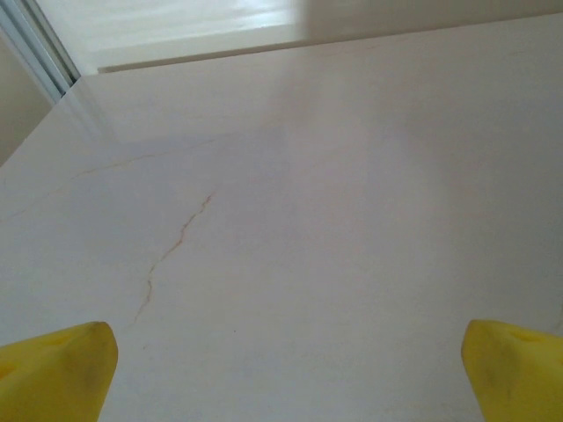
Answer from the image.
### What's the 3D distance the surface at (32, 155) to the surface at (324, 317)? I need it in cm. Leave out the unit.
31

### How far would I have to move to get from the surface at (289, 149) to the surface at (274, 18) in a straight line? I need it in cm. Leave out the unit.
22

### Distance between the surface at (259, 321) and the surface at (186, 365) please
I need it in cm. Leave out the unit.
4

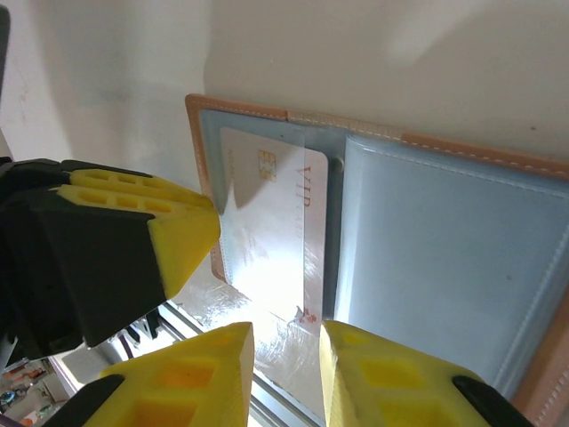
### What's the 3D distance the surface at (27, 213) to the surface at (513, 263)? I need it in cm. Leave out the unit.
14

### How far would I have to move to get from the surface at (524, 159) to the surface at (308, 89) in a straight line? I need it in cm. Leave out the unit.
7

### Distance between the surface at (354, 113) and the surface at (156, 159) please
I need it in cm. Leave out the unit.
14

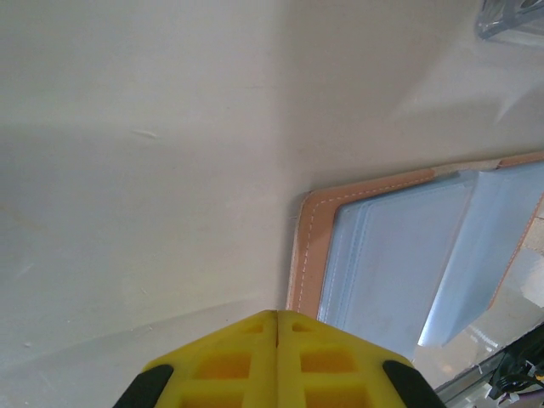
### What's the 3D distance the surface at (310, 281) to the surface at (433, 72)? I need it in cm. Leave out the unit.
8

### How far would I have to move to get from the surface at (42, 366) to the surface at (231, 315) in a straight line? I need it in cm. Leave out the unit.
5

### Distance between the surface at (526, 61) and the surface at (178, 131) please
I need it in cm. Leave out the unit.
13

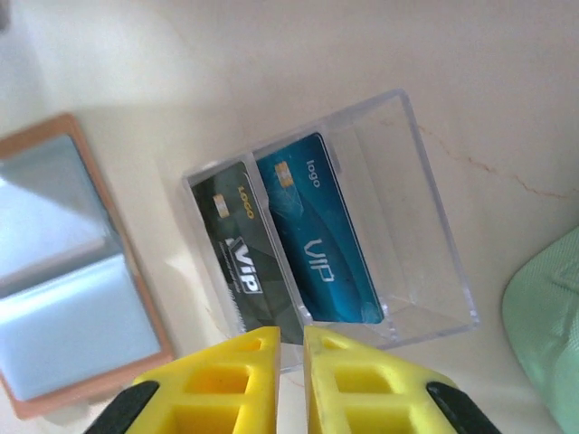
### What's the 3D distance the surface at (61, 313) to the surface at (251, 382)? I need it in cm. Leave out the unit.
19

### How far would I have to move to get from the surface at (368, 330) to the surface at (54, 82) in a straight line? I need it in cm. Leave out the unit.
22

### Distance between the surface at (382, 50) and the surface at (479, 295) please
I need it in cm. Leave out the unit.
15

